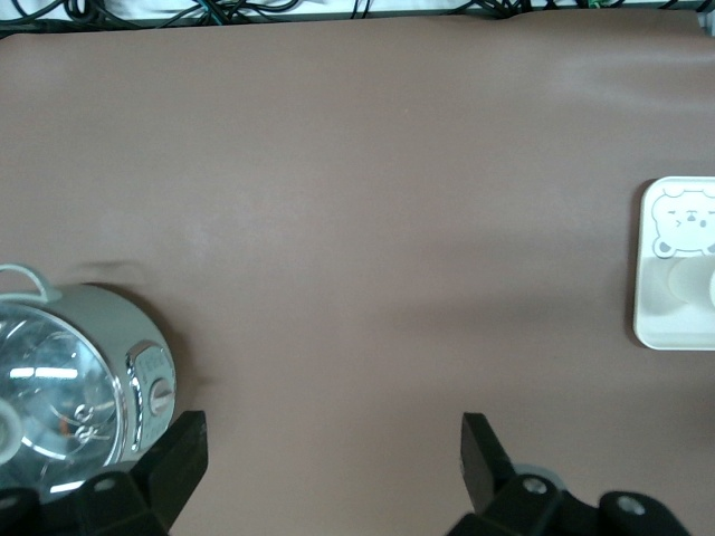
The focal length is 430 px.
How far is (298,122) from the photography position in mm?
547

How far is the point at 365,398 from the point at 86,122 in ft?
1.662

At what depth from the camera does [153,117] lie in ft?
1.796

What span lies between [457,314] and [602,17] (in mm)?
413

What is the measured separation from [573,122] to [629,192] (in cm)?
11.6

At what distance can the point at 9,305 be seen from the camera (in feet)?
1.423

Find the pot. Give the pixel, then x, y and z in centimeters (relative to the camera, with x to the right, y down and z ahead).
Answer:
(79, 379), at (-34.1, 12.9, 52.1)

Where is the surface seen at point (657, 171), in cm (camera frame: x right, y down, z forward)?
(37.8, -13.0, 54.8)

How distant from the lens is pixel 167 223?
55.8cm

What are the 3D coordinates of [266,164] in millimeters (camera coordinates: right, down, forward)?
(-120, -138, 551)

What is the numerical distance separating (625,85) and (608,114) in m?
0.041

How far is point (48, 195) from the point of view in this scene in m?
0.556

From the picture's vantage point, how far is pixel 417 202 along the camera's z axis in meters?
0.553

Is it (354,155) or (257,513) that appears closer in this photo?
(354,155)

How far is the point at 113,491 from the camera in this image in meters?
0.102

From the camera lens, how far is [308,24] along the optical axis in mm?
538

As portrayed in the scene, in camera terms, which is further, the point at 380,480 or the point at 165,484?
the point at 380,480
